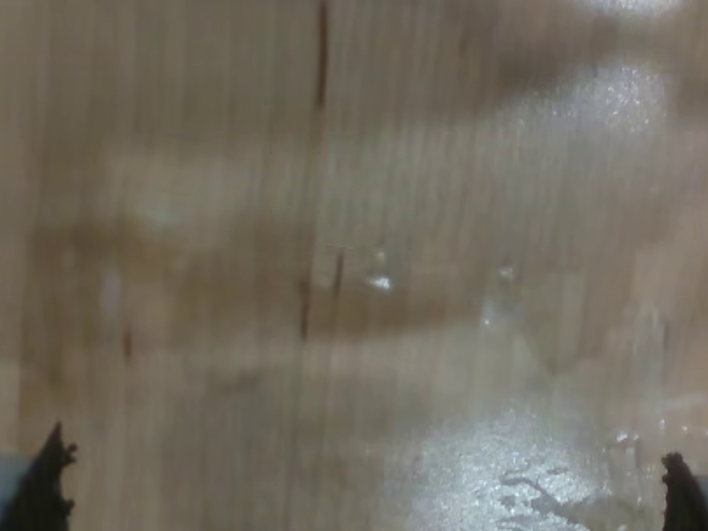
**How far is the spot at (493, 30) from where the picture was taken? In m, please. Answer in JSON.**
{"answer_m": 0.167}

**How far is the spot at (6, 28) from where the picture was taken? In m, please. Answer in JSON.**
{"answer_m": 0.165}

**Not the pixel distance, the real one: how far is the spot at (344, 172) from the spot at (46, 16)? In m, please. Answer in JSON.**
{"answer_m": 0.052}

